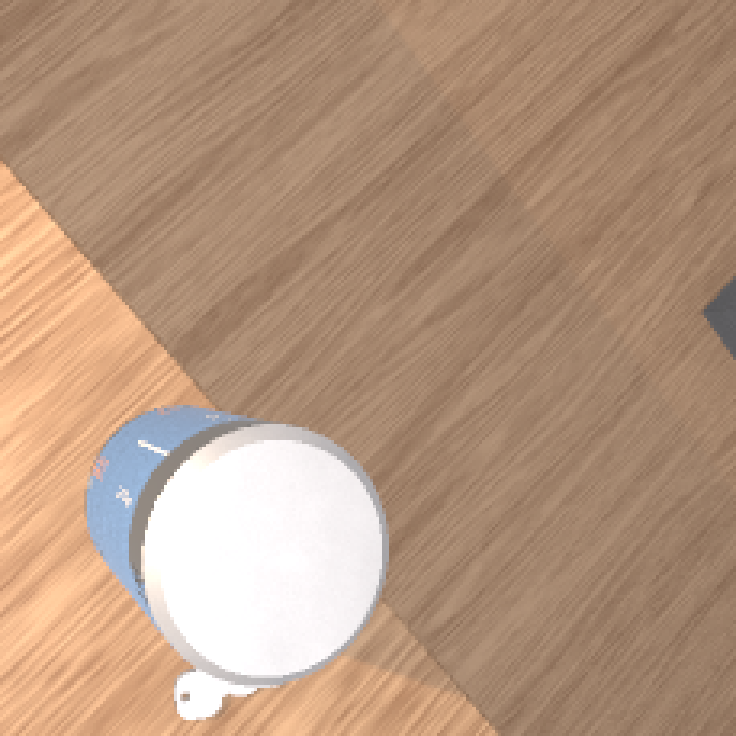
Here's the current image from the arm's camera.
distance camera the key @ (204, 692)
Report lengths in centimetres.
35 cm.

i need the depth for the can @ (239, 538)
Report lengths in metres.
0.24 m.

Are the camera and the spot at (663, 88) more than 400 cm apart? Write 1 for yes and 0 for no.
0

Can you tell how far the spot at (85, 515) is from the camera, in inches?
13 in.

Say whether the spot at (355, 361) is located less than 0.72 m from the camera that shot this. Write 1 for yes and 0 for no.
0

